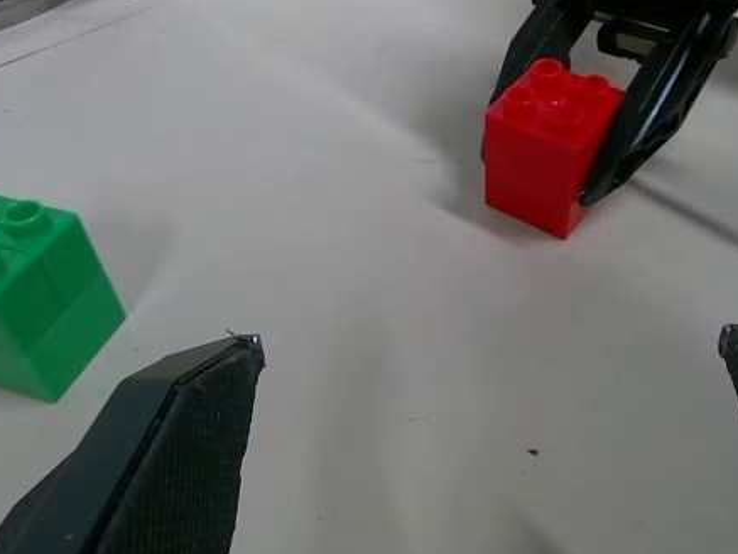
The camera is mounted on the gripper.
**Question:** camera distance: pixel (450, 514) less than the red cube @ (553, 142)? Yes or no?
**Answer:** Yes

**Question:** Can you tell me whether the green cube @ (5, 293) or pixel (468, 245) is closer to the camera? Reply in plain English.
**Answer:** Looking at the green cube @ (5, 293) and pixel (468, 245), what sits nearer the lens is the green cube @ (5, 293).

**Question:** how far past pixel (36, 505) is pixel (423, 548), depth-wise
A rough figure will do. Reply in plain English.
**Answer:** Along the viewing axis, pixel (423, 548) lies beyond pixel (36, 505) by 3 in.

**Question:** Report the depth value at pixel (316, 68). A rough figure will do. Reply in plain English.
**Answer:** Measured from the camera, pixel (316, 68) is 12 in away.

